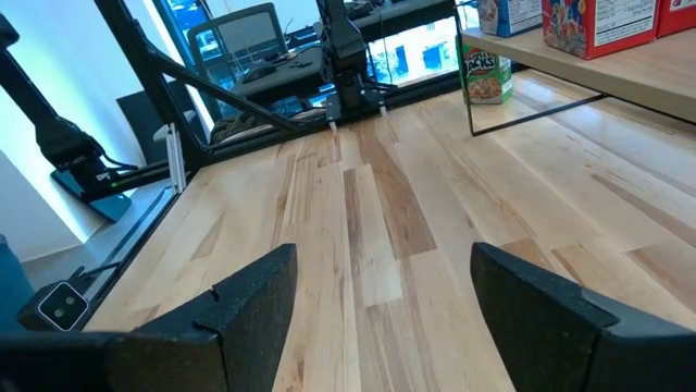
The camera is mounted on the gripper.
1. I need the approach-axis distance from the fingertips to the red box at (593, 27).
16.0 centimeters
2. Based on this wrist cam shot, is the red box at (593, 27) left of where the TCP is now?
no
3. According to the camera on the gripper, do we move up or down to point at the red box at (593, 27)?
up
